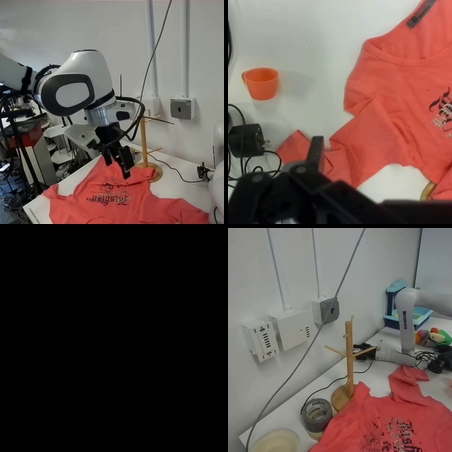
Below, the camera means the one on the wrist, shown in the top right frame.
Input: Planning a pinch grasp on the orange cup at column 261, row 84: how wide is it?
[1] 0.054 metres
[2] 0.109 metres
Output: 1
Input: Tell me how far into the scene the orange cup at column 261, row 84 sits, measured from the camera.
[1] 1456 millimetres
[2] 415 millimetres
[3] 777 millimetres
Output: 2
